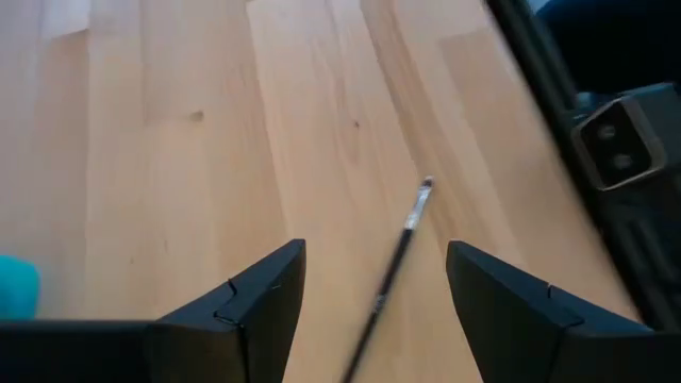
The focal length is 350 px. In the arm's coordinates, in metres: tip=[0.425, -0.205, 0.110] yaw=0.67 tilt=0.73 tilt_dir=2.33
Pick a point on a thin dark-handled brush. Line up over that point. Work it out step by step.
Thin dark-handled brush: at (396, 255)
Where the gripper would land: (375, 291)
Offset right in the picture ~ 0.014 m
Offset up in the picture ~ 0.021 m
Picture right, in the arm's axes = (cos(yaw), sin(yaw)) = (cos(0.67), sin(0.67)) = (0.784, 0.621)
Picture up, in the arm's axes = (-sin(yaw), cos(yaw)) = (-0.621, 0.784)
Move = offset right * picture right + offset up * picture up = 0.014 * (0.784, 0.621) + 0.021 * (-0.621, 0.784) = (-0.002, 0.025) m
New position = tip + move = (0.425, -0.205) + (-0.002, 0.025) = (0.423, -0.180) m
Distance to move = sqrt((-0.002)**2 + 0.025**2) = 0.025 m
Lined up to begin with (within 0.02 m)? 0.025 >= 0.02, so no
